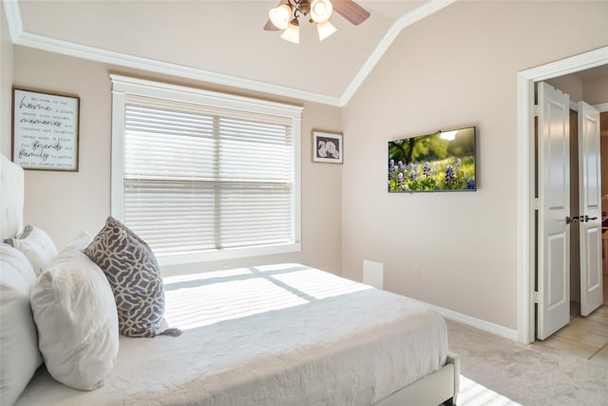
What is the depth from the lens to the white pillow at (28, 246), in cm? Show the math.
Edges: (6, 239), (39, 274)
Real size across the view ≈ 23.2 cm
Size in pixels = √((39 − 6)² + (274 − 239)²) = 48 px
Focal length ≈ 330 px
Depth = focal length × real size ÷ size in pixels = 330 × 23.2 ÷ 48 = 159.5 cm
